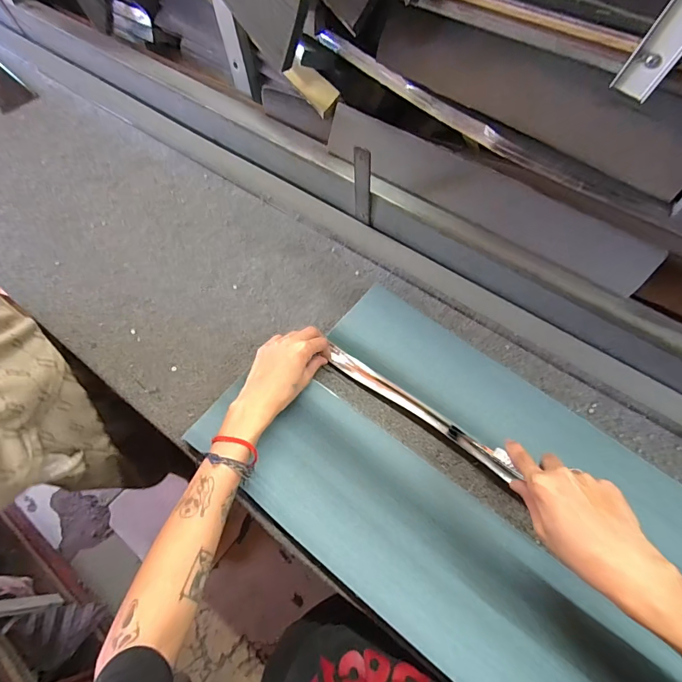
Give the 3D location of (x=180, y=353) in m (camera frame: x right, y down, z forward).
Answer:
(-0.215, 0.017, 0.520)

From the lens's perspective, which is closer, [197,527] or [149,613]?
[149,613]

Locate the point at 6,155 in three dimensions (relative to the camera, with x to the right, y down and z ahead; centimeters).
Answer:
(-62.3, -34.5, 72.2)

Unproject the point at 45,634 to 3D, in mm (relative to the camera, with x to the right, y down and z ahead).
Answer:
(-660, 656, 867)

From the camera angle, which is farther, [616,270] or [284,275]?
[284,275]

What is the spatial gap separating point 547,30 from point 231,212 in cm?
47.1

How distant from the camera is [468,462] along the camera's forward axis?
1.454ft

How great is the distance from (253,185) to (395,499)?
1.770 ft

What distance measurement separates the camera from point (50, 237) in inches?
24.54

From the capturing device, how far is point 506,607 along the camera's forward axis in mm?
365

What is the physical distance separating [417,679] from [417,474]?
0.603ft

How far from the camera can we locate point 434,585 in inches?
14.69

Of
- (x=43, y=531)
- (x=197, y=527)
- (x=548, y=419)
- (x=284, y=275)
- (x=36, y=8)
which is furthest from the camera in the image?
(x=43, y=531)

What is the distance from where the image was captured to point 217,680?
1161mm

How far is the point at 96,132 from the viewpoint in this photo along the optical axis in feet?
2.48

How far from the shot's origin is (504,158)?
491mm

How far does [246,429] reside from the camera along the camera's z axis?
0.39 metres

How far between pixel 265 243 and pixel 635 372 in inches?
20.71

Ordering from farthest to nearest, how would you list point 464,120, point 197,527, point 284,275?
point 284,275 → point 464,120 → point 197,527

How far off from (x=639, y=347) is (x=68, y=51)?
1153 mm

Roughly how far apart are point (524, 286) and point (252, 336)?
360mm

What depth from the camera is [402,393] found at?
47.3cm

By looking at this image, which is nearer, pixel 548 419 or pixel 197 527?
pixel 197 527
